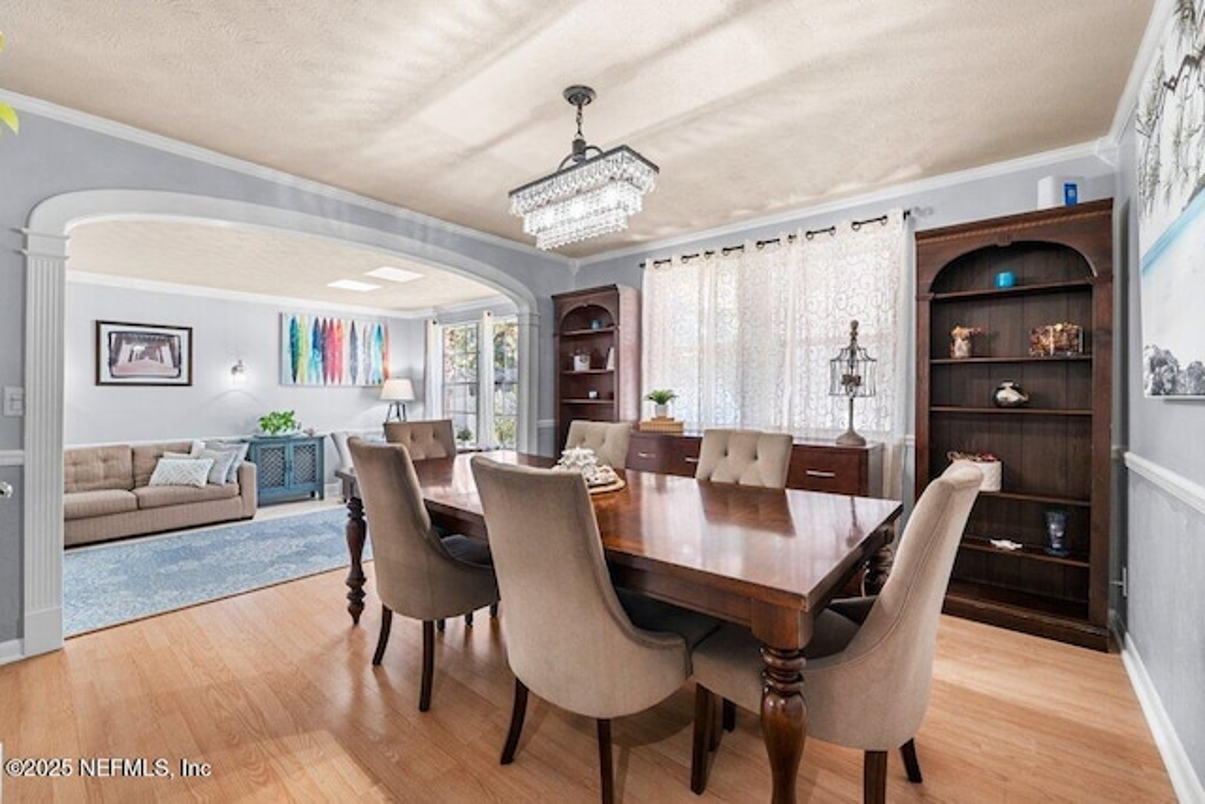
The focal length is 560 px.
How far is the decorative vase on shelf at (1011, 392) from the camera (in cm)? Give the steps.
Endpoints: (993, 395), (1028, 395)
Actual span ≈ 19.7 cm
Span in pixels = 1028 - 993 = 35 px
Depth = focal length · actual span / span in pixels = 560 · 19.7 / 35 = 315.2 cm
